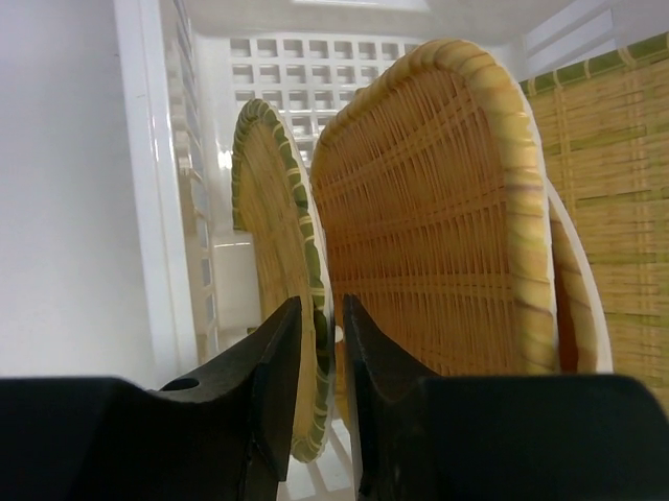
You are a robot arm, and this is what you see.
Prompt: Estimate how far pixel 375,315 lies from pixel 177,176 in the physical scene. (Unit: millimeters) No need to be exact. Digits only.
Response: 129

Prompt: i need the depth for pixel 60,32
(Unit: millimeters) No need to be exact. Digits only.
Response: 280

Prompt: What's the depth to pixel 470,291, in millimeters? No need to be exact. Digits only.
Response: 152

